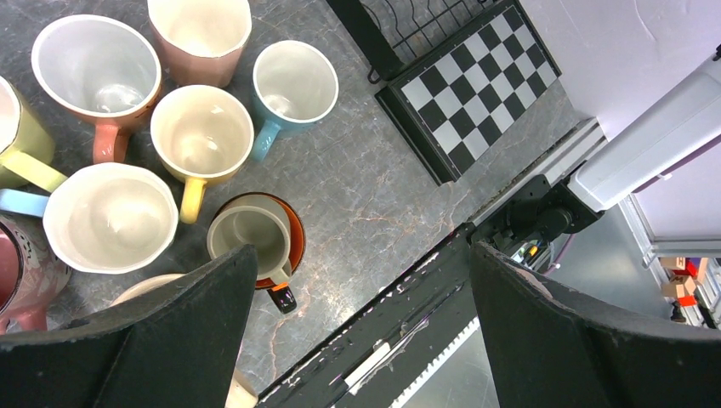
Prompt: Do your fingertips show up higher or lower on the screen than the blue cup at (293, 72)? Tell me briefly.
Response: The fingertips are lower in the shot.

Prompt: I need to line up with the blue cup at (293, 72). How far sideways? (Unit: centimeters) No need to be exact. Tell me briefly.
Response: 7cm to the left, roughly.

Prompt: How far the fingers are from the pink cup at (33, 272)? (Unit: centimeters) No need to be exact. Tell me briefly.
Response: Distance is 25cm.

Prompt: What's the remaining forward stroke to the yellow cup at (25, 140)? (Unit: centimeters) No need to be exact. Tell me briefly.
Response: The yellow cup at (25, 140) is 12cm ahead.

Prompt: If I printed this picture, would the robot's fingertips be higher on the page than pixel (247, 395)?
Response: Yes.

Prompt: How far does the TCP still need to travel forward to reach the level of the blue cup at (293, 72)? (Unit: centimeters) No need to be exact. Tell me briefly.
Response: 27cm.

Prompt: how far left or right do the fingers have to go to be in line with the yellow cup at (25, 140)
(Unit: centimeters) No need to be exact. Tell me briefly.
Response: 24cm to the left, roughly.

